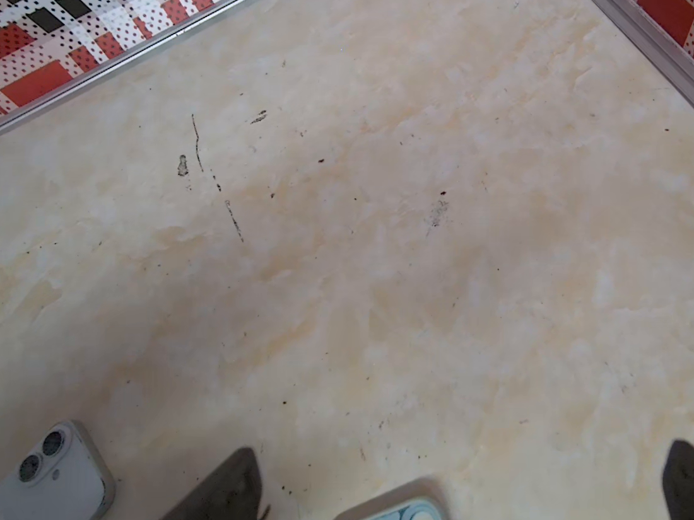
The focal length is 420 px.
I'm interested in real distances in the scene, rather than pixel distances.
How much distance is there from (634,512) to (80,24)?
0.638 metres

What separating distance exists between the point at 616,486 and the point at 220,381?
0.839ft

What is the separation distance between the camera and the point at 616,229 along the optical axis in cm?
24.7

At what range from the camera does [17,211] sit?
0.464 metres

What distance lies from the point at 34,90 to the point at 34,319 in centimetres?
28.0

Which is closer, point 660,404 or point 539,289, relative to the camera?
point 660,404

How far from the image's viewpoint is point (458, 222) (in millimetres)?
293

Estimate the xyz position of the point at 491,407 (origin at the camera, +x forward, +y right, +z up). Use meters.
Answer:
(0.247, 0.087, -0.083)

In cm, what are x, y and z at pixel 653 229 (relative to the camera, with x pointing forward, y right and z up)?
(23.7, 19.9, 1.8)

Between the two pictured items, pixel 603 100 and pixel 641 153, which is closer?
pixel 641 153

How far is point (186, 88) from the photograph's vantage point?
1.465 feet

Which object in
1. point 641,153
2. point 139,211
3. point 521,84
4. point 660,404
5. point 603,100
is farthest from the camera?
point 139,211

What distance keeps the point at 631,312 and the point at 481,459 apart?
4.83 inches

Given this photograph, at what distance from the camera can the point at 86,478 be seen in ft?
1.094

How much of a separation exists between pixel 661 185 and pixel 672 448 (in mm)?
236

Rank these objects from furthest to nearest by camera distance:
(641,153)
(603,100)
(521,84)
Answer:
(521,84)
(603,100)
(641,153)

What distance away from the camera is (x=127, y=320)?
0.374 m

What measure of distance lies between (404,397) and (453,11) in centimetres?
31.1

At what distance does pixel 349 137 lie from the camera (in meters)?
0.355

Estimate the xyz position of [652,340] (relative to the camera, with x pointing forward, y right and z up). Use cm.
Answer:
(21.9, 18.1, -4.6)

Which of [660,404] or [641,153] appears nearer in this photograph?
[660,404]

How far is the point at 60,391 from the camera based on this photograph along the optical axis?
37.4 centimetres

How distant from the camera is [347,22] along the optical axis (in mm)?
404
